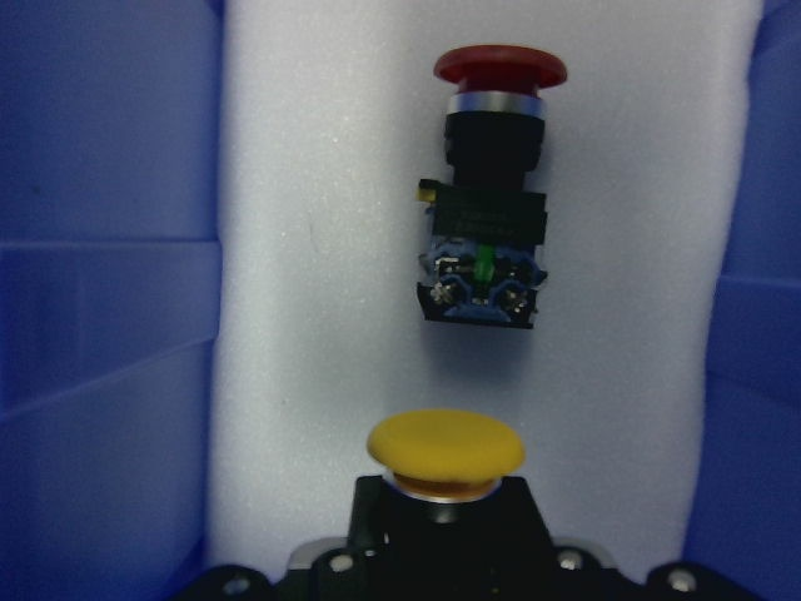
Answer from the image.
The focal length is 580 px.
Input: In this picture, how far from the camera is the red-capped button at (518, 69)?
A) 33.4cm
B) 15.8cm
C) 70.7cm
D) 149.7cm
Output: B
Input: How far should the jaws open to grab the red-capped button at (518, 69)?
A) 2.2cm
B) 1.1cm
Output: B
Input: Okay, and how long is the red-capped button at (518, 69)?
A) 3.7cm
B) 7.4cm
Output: A
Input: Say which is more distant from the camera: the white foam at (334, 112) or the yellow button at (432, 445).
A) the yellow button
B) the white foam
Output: B
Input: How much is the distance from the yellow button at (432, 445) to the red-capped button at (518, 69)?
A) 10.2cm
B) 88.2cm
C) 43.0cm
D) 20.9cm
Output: A
